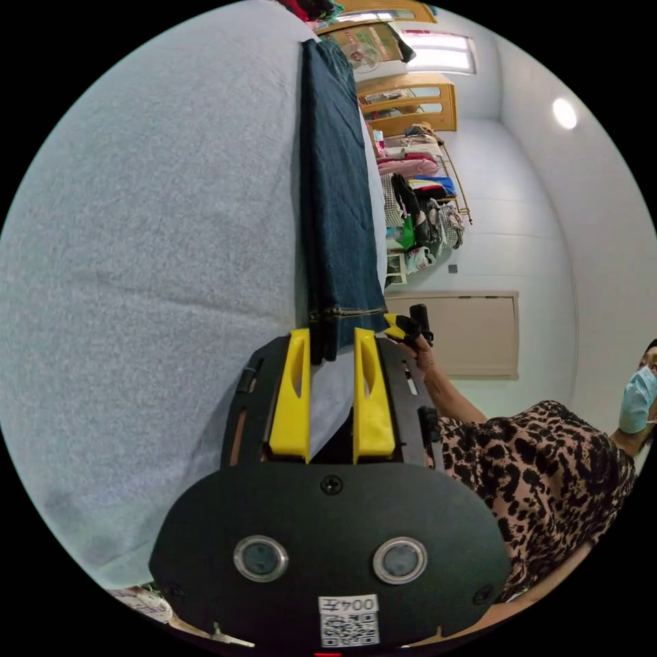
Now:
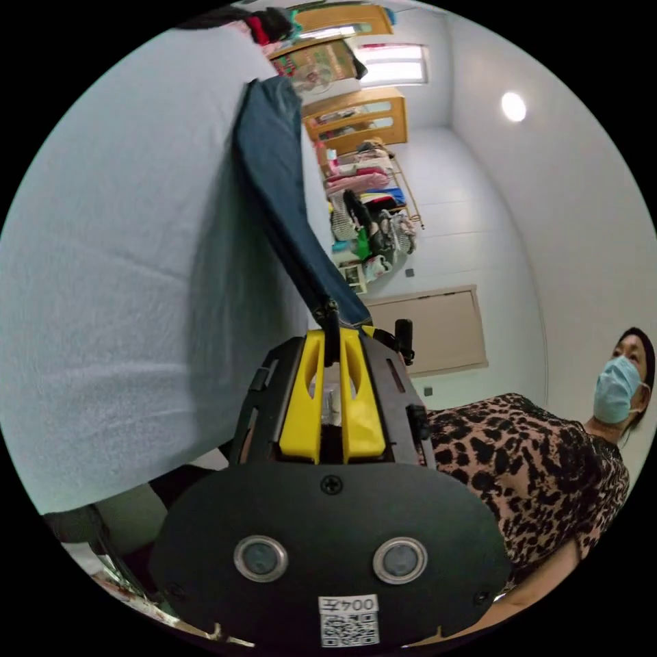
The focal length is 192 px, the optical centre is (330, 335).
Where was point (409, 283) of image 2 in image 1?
[451, 280]
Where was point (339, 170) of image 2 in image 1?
[385, 152]
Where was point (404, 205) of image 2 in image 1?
[453, 196]
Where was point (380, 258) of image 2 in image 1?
[424, 250]
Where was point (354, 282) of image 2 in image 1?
[395, 271]
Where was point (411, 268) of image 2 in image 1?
[455, 264]
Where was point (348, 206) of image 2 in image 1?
[396, 190]
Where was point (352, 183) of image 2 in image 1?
[400, 167]
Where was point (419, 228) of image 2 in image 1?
[467, 222]
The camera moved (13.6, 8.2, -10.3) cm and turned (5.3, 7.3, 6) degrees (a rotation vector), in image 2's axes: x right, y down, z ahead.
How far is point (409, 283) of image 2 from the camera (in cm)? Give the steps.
Match in image 1: (451, 280)
Lens distortion: too large to triangulate
Depth by eye ≈ 297.0 cm
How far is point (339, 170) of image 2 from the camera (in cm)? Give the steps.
Match in image 1: (385, 152)
Lens distortion: too large to triangulate
Depth by eye ≈ 253.7 cm
